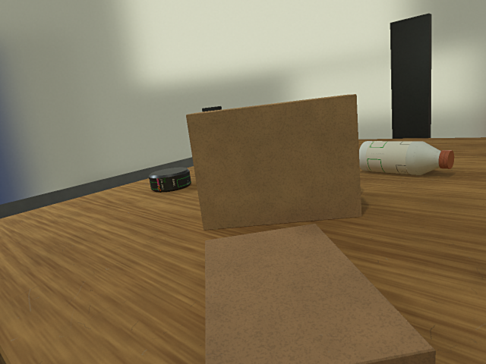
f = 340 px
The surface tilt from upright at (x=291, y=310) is 90 deg.
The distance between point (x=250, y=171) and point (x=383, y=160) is 297 mm.
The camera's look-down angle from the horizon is 13 deg.
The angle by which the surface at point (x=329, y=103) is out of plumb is 0 deg.
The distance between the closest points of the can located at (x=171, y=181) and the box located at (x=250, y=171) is 207 mm.
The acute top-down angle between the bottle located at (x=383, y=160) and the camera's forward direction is 40 deg.
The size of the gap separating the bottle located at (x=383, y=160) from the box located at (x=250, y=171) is 161 mm.
